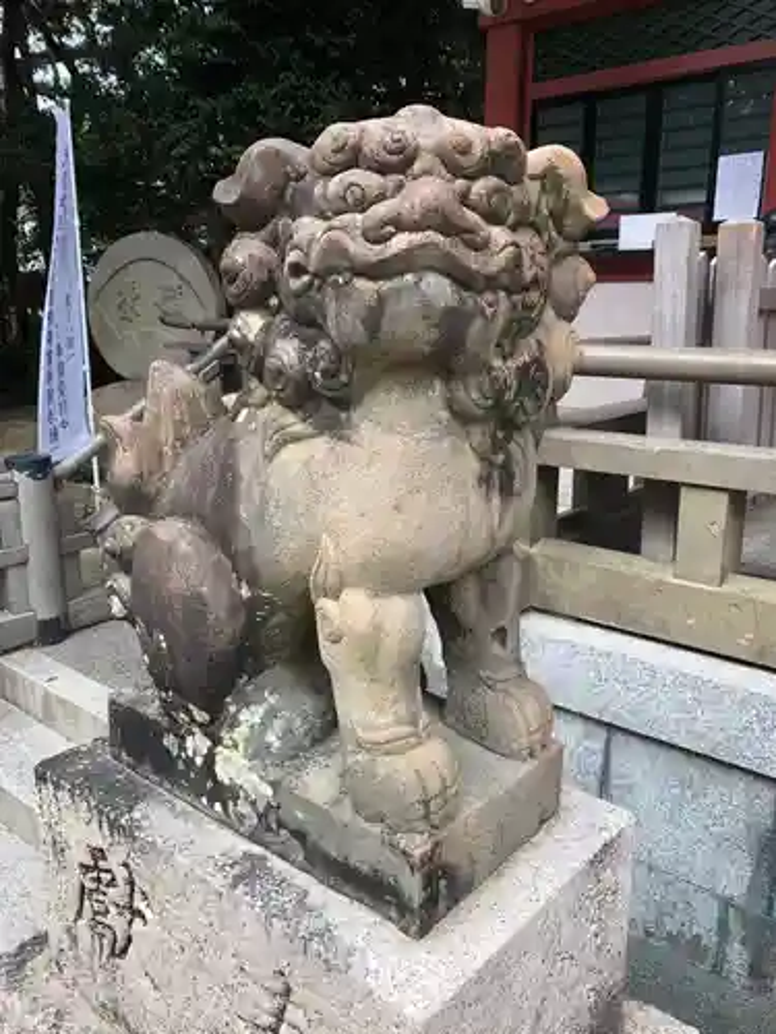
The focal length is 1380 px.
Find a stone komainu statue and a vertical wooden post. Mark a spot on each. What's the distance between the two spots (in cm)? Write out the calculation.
Stone komainu statue: at (359, 453), depth ≈ 198.1 cm
Vertical wooden post: at (671, 393), depth ≈ 330.0 cm
Gap across the image ≈ 75.1 cm
Depth gap = 330.0 − 198.1 = 131.9 cm
Straight-line distance = √(gap across the image² + depth gap²) = √(75.1² + 131.9²) = 151.8 cm
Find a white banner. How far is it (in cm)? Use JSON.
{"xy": [63, 321], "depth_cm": 470.1}
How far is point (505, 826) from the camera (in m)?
2.156
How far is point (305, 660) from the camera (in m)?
2.204
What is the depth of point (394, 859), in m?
2.020
